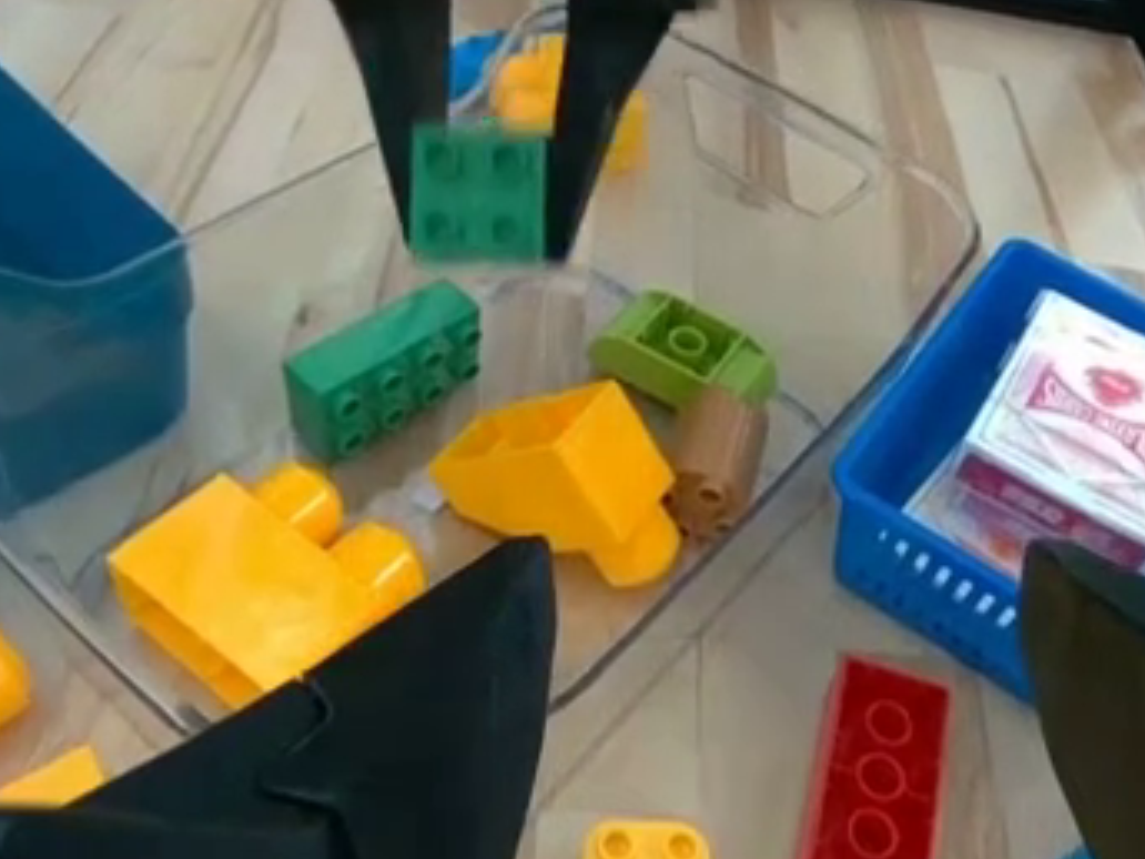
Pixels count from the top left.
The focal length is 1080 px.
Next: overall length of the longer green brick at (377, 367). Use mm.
69 millimeters.
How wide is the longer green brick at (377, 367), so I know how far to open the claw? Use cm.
3.8 centimeters.
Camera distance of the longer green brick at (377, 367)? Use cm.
34.0 centimeters.
